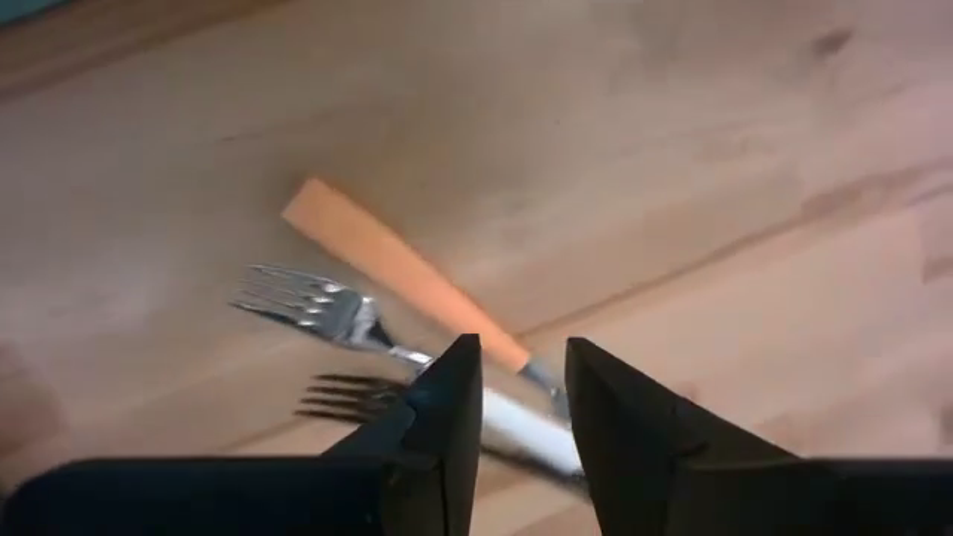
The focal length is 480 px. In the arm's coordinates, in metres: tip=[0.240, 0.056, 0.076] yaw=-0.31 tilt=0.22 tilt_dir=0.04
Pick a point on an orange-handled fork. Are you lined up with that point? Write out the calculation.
Orange-handled fork: pixel (398, 268)
Where the gripper would land: (461, 263)
Offset right in the picture ≈ -0.025 m
Offset up in the picture ≈ 0.002 m
Picture right, in the arm's axes = (cos(yaw), sin(yaw)) = (cos(-0.31), sin(-0.31)) = (0.952, -0.305)
Picture up, in the arm's axes = (-sin(yaw), cos(yaw)) = (0.305, 0.952)
Move = offset right × picture right + offset up × picture up = -0.025 × (0.952, -0.305) + 0.002 × (0.305, 0.952) = (-0.023, 0.010) m
New position = tip + move = (0.240, 0.056) + (-0.023, 0.010) = (0.217, 0.066) m
Length of the move = √((-0.023)² + 0.010²) = 0.025 m
Lined up (within 0.02 m)? 0.025 ≥ 0.02, so no
